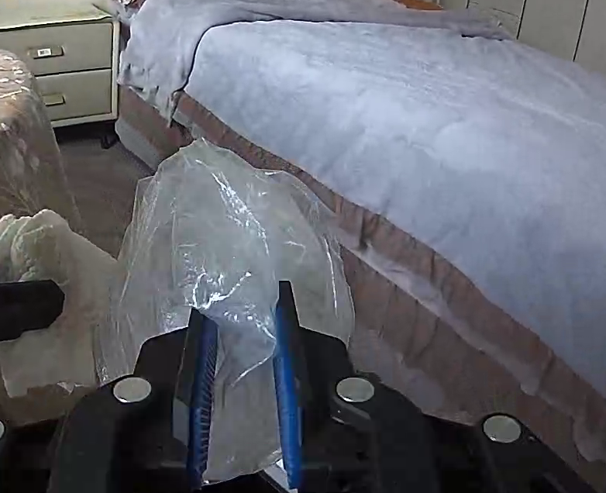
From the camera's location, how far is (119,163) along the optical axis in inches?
56.00

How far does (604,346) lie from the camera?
1.600 ft

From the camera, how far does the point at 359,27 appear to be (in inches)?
48.87

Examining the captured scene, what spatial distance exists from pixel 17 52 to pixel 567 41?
303.5 centimetres

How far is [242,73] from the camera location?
0.93 metres

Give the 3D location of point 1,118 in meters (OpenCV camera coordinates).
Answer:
(-0.243, -0.098, 0.320)

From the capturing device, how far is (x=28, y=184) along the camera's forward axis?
0.34 m

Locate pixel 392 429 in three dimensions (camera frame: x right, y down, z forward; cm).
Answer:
(1.5, 3.0, 7.2)

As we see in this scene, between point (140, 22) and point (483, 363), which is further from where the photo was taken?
point (140, 22)

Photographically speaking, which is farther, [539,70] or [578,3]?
[578,3]

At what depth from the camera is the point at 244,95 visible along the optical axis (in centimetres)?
93.3

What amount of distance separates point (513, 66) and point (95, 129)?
137.8 cm

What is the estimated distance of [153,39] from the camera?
1.12 metres

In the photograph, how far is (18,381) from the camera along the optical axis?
0.467ft

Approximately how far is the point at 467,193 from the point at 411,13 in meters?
1.32

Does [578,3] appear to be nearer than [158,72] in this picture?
No

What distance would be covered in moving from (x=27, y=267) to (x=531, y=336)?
1.916ft

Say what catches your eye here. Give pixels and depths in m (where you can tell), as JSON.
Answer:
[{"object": "clear crumpled plastic bag", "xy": [222, 234]}, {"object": "towel", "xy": [36, 249], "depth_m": 0.154}, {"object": "nightstand", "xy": [48, 56], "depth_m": 1.192}]
